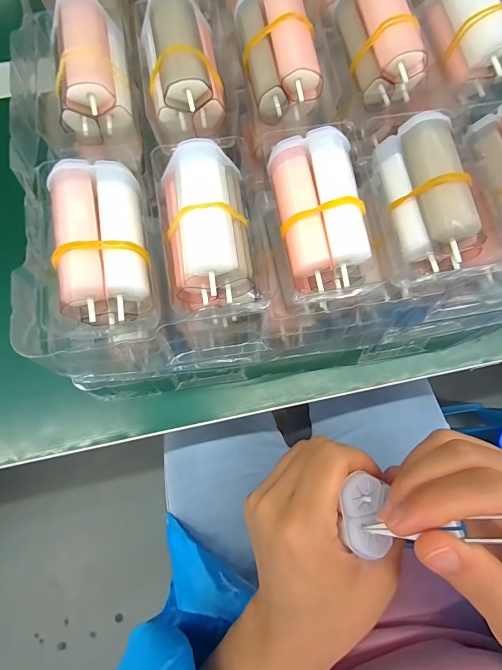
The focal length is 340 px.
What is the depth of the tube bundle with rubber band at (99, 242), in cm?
14.9
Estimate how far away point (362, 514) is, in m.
0.162
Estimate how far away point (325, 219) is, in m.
0.143
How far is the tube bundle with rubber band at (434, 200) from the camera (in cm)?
15.8
